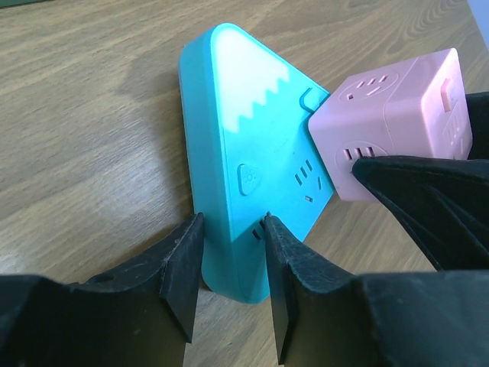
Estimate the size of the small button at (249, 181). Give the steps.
Actual size ≈ 1.3 cm
Edge pixels: (249, 165), (249, 193)
Size in the image = 193 - 165 = 28 px
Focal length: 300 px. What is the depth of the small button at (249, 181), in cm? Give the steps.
Depth = focal length × actual size / size in the image = 300 × 1.3 / 28 = 13.9 cm
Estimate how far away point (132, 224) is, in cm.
14.9
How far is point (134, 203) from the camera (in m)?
0.151
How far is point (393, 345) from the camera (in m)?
0.031
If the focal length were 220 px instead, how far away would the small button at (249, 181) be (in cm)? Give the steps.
Depth = focal length × actual size / size in the image = 220 × 1.3 / 28 = 10.2 cm
